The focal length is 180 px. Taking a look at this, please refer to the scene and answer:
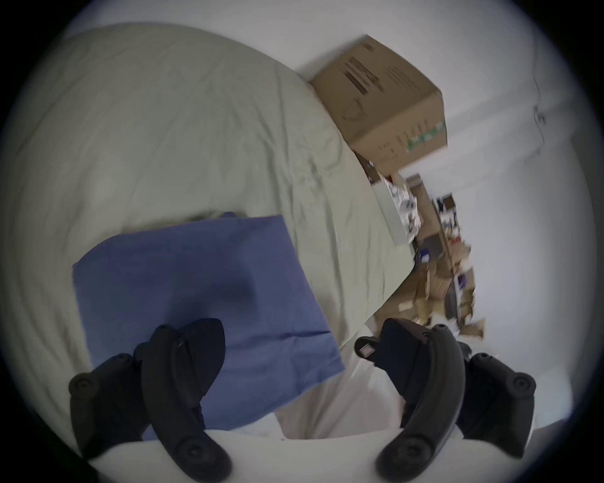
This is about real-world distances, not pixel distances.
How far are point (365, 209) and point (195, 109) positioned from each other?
1.682 feet

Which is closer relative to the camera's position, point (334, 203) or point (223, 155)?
point (223, 155)

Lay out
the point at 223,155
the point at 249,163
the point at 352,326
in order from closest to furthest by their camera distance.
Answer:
the point at 223,155
the point at 249,163
the point at 352,326

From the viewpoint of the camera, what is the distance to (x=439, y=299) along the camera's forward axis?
3.636ft

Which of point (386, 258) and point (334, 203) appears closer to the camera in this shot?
point (334, 203)

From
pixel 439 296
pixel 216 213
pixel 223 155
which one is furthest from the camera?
pixel 439 296

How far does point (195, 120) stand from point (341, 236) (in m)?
0.345

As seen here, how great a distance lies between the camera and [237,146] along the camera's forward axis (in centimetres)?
24.4

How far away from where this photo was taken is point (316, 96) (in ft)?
2.357

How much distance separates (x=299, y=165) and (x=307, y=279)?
0.228 meters

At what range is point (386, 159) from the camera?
2.772 ft

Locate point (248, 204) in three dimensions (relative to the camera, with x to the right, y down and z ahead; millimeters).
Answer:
(-71, -50, 227)

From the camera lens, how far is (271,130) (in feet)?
1.046

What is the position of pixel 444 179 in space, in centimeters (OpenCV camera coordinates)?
(214.0, -94.0, 201.9)

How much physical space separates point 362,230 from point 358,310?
0.711 ft

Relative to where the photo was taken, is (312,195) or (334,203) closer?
(312,195)

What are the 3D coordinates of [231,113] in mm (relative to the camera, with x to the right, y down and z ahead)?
(-129, -236, 255)

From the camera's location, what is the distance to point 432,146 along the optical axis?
2.471 feet

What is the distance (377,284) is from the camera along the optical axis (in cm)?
43.4

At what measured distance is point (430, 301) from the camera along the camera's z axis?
3.482 feet

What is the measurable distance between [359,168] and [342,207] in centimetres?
35.0

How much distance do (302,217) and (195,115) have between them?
0.816 feet

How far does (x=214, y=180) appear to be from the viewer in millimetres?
200
